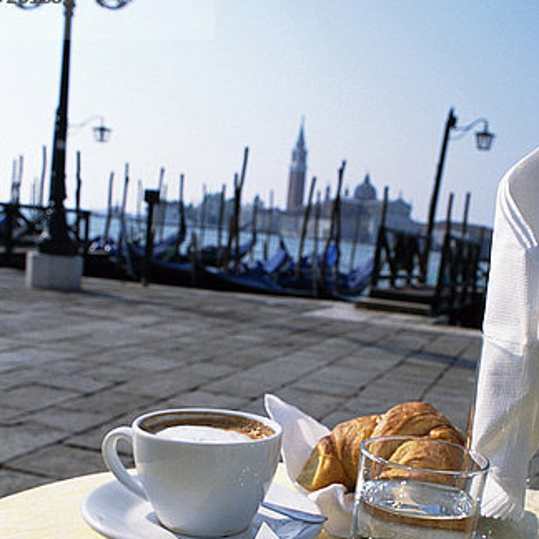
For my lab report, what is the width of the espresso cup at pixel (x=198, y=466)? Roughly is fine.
10 cm
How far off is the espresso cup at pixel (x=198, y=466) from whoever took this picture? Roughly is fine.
58 cm
